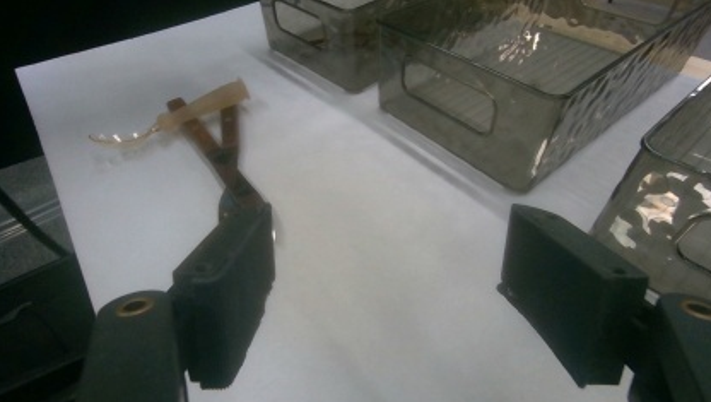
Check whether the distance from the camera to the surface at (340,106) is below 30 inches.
Yes
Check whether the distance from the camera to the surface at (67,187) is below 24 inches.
Yes
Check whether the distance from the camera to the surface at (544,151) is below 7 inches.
No
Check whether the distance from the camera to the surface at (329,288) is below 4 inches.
No
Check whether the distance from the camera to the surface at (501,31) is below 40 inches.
Yes
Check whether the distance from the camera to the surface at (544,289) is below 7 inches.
Yes
